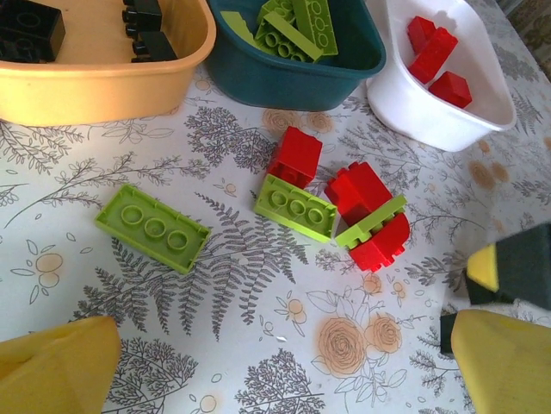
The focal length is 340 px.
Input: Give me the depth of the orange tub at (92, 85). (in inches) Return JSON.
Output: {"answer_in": 7.5}
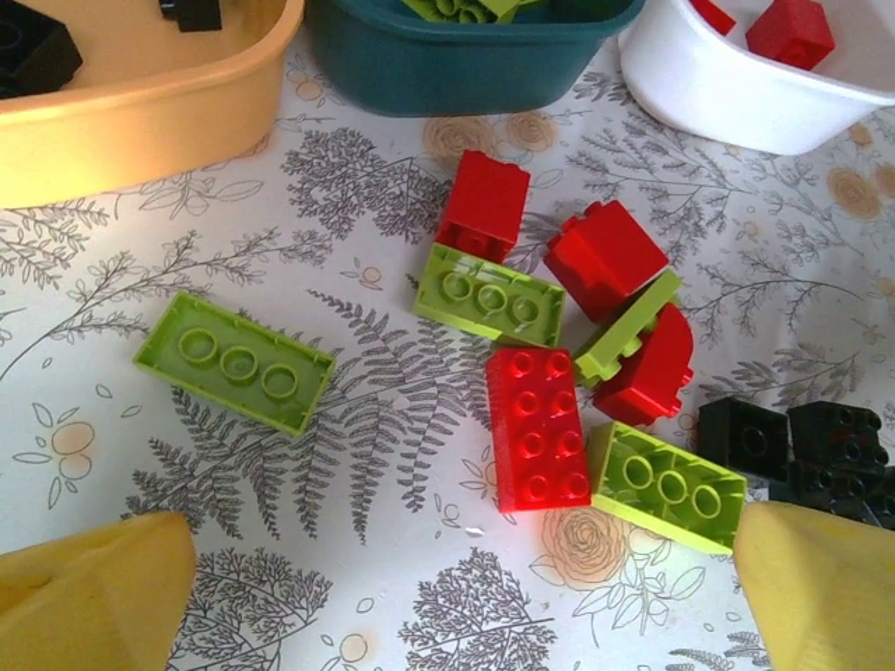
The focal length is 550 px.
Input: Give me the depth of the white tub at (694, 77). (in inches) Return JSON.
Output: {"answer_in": 11.0}
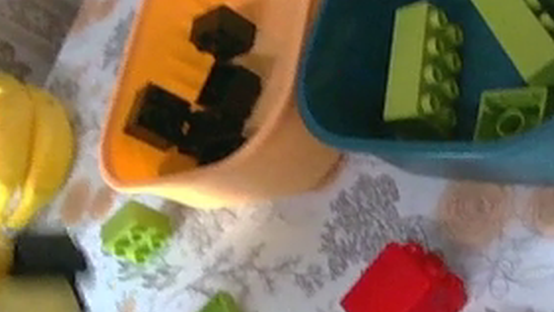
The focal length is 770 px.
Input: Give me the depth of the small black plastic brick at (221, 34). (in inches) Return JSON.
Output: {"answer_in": 19.9}
